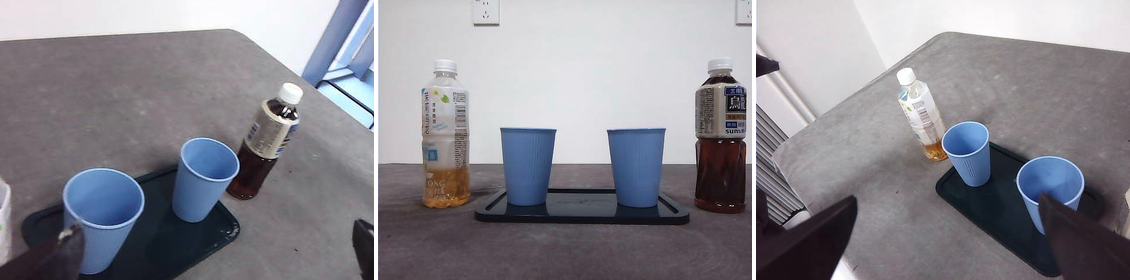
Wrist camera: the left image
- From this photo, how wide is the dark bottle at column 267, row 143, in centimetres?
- 6.0 cm
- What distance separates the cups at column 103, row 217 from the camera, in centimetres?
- 45.8 cm
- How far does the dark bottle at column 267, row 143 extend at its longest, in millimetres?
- 209 mm
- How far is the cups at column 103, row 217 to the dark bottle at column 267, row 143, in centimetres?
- 25.1 cm
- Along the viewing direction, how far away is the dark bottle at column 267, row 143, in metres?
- 0.553 m
